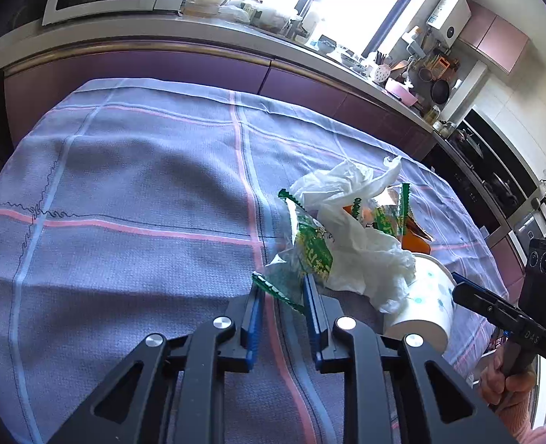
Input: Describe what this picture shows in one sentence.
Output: A black robot gripper reaches over a table with a blue striped cloth, where wrappers, crumpled white plastic and a white cylindrical object lie, with a kitchen in the background.
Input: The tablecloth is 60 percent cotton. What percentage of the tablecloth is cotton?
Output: 60 percent
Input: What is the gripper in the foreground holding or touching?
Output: A green and clear plastic wrapper
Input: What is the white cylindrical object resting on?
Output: The white cylindrical object is on the blue striped tablecloth.
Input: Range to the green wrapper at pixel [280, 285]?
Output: About 113mm
